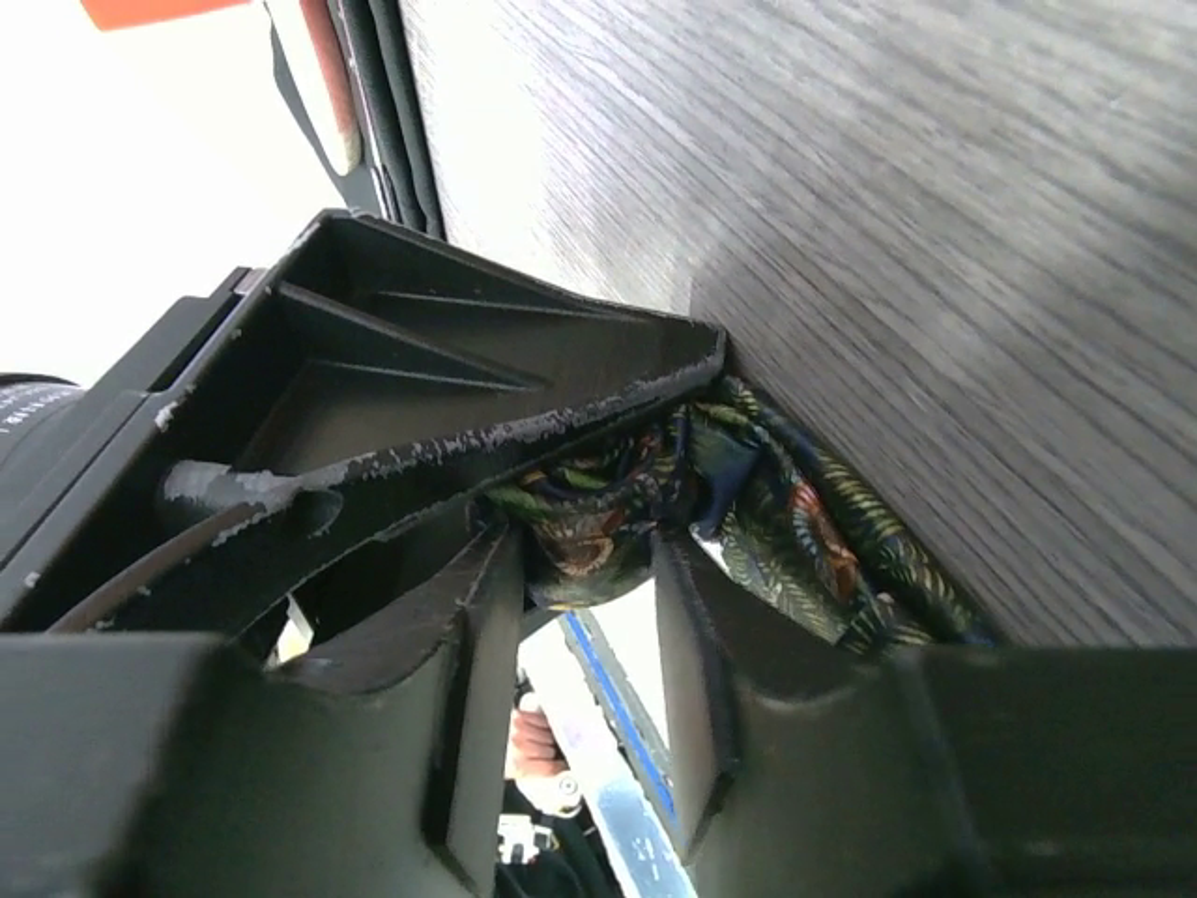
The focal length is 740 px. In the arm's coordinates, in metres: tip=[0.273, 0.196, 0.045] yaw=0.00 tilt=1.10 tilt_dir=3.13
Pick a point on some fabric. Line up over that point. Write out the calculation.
Fabric: pixel (724, 468)
Spot straight below the gripper: (587, 536)
Offset right in the image ~ 0.007 m
Offset up in the image ~ 0.015 m
Image right, in the arm's axes = (cos(yaw), sin(yaw)) = (cos(0.00), sin(0.00)) = (1.000, 0.000)
Image up, in the arm's axes = (-sin(yaw), cos(yaw)) = (0.000, 1.000)
Move = offset right * image right + offset up * image up = 0.007 * (1.000, 0.000) + 0.015 * (0.000, 1.000) = (0.007, 0.015) m
Goal = tip + move = (0.273, 0.196) + (0.007, 0.015) = (0.280, 0.211) m
Length of the move = sqrt(0.007**2 + 0.015**2) = 0.017 m
Already lined up (within 0.02 m)? 0.017 < 0.02, so yes
